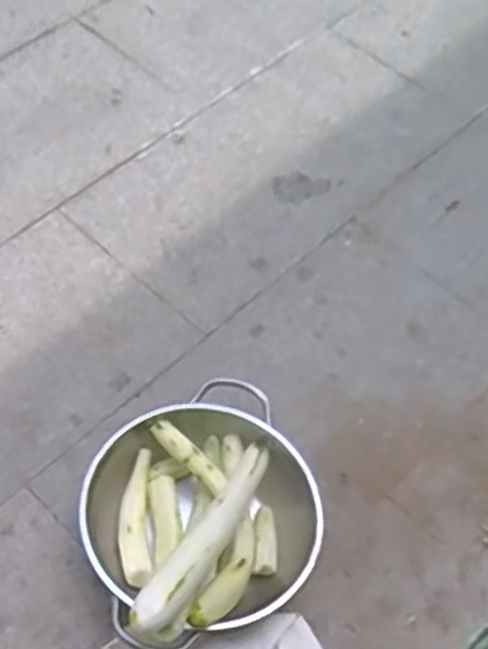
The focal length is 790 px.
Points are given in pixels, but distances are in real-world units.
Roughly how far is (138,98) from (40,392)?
20.38 inches

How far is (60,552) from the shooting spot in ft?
2.644

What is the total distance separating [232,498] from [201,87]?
0.722 m

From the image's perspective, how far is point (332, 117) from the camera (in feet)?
4.033

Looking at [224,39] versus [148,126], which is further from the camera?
[224,39]

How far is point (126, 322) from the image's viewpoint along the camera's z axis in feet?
3.239

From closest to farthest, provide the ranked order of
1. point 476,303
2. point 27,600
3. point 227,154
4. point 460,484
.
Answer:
1. point 27,600
2. point 460,484
3. point 476,303
4. point 227,154

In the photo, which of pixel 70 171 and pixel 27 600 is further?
pixel 70 171

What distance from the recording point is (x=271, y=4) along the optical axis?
1352 mm

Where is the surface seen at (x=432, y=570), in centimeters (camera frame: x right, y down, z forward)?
(20.0, 26.2, 83.0)

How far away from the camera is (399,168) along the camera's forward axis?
1.180 m

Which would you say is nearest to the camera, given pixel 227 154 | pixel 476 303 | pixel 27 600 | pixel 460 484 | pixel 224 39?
pixel 27 600

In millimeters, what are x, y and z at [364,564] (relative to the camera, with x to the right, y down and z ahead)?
(129, 256, 828)

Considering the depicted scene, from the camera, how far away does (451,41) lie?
1327mm

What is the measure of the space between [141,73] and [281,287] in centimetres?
44.6

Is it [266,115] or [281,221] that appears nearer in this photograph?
[281,221]

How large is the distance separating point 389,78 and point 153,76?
0.359 meters

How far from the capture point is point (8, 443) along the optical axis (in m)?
0.883

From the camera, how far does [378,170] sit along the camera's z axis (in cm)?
117.4

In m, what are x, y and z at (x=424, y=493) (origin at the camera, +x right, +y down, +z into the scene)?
(0.201, 0.191, 0.888)

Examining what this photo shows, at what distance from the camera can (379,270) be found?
107.3cm

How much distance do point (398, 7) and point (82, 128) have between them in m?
0.565

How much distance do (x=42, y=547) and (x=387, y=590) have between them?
368 mm
